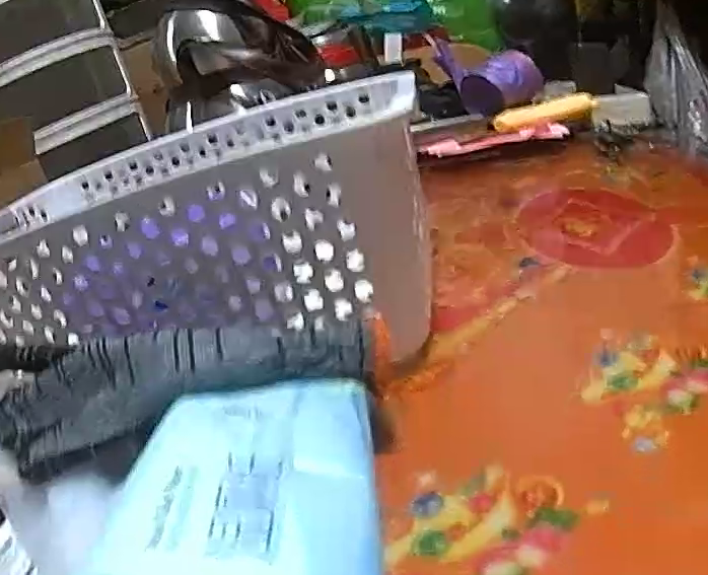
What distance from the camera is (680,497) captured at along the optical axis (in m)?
0.190

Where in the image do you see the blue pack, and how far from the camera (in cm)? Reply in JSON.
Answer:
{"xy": [244, 565], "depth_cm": 14.6}

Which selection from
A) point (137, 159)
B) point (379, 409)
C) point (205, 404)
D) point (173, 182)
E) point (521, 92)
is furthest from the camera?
point (521, 92)

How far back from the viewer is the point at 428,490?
0.226 m

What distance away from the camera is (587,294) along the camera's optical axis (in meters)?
0.336

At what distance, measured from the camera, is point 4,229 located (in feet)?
1.323

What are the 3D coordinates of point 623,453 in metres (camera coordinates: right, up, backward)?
(0.105, -0.058, -0.217)

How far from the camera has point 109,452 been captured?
0.224 metres

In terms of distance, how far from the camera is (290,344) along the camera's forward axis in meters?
0.230

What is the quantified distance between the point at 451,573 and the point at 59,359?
18.8 centimetres

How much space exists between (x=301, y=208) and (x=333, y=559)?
149 millimetres

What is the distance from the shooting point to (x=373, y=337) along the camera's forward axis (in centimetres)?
23.5

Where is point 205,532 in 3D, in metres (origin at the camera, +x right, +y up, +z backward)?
(-0.040, -0.066, -0.157)

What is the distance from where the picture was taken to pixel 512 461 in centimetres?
22.8

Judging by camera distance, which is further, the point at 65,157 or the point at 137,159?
the point at 65,157

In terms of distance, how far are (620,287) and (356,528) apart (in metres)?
0.241

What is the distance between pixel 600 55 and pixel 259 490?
2.333 ft

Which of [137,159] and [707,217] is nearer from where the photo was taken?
[707,217]
